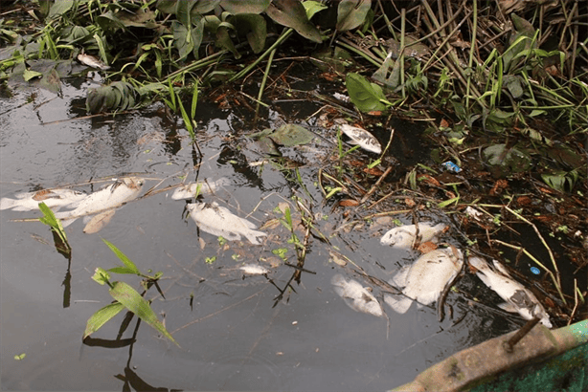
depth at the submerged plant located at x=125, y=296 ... 1797 mm.
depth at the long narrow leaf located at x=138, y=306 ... 1786 mm.
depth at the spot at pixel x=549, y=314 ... 1911 mm.
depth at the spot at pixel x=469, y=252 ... 2058 mm.
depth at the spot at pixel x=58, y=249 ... 2006 mm.
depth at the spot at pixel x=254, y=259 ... 2003 mm.
